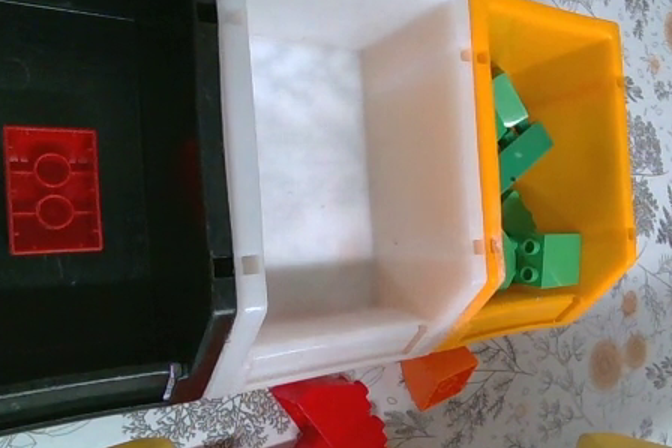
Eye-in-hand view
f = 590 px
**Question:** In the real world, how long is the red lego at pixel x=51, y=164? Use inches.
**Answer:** 1.9 in

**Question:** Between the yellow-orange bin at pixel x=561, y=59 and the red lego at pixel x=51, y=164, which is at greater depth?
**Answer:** The yellow-orange bin

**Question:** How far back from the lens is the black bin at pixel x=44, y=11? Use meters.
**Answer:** 0.240 m

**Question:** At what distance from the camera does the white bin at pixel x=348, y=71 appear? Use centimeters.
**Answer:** 32.2 cm

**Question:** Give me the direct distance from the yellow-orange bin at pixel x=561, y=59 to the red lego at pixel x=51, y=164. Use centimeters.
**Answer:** 28.0 cm

